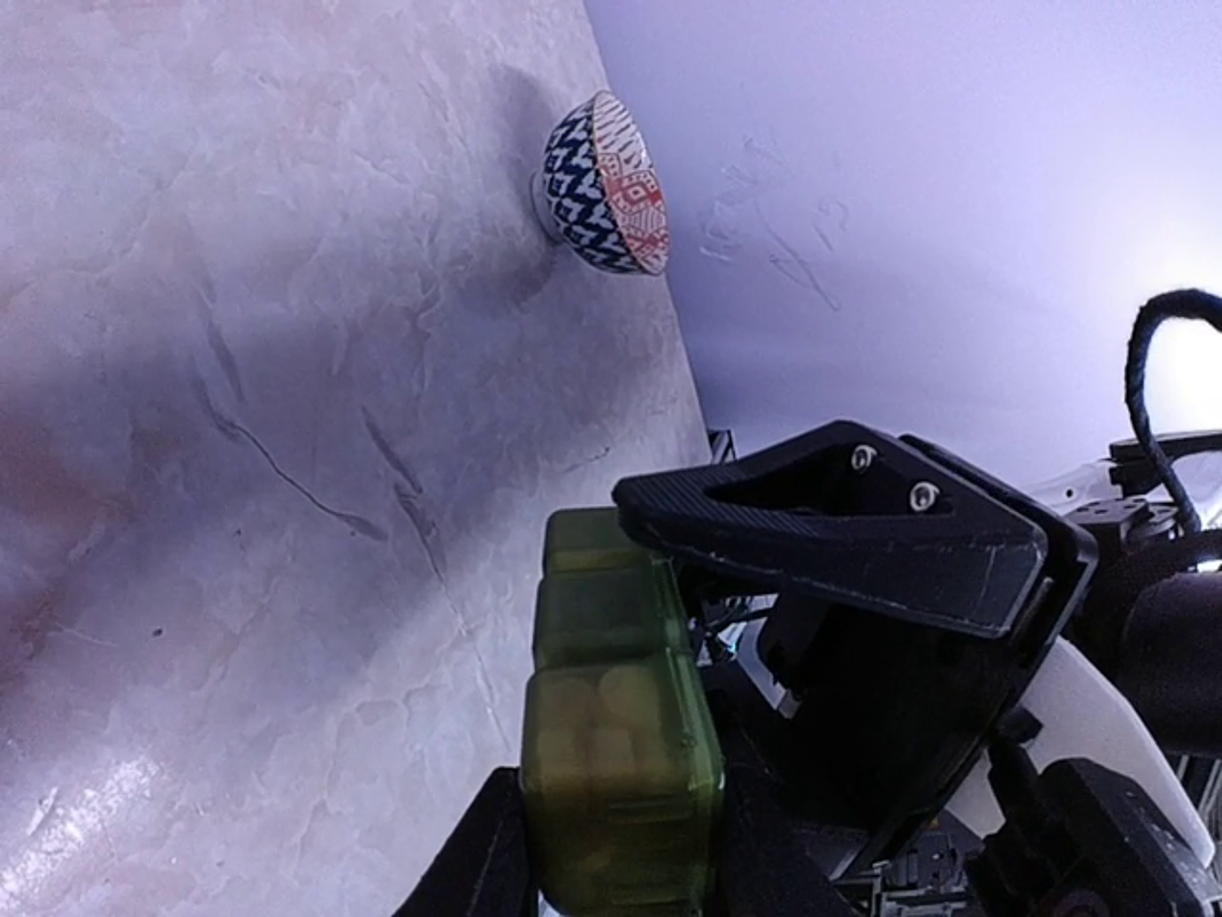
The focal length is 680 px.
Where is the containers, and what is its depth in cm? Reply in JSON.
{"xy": [621, 767], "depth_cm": 7.1}
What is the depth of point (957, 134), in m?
0.54
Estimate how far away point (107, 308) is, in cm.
13.6
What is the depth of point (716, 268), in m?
0.67
